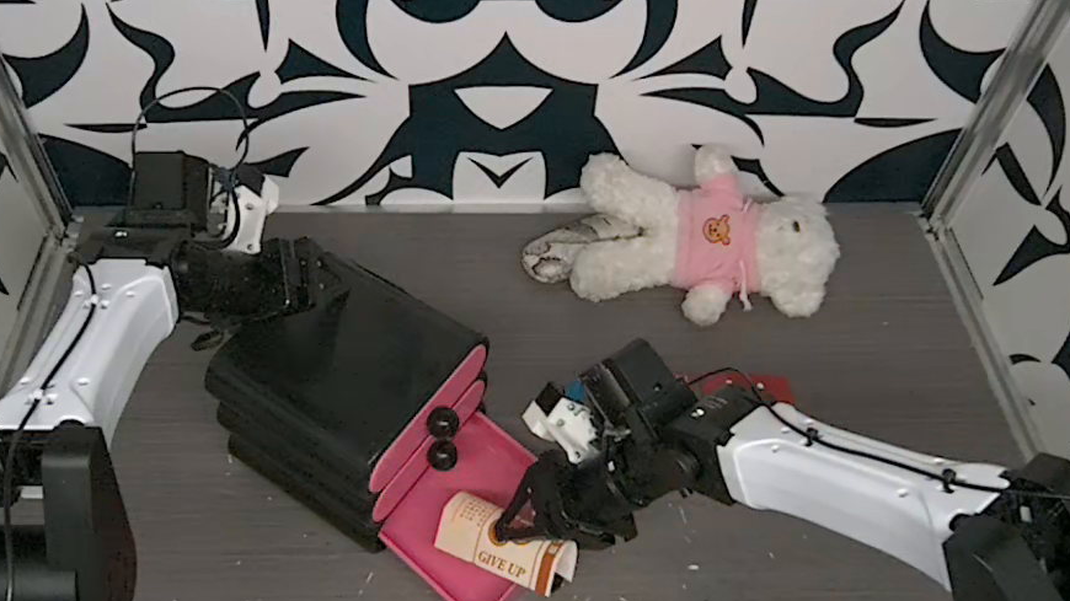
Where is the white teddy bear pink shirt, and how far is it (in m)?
(710, 241), 1.088 m
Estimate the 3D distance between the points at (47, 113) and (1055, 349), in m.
1.21
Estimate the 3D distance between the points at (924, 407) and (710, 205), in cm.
32.8
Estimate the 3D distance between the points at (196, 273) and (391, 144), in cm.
52.6
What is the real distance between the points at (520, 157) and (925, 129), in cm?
51.1
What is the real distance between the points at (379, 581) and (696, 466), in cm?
38.1
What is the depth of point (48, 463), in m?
0.49
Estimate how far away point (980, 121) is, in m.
1.15
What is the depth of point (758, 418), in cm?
64.8
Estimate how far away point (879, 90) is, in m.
1.14
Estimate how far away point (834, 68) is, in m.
1.12
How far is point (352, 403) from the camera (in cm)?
83.3
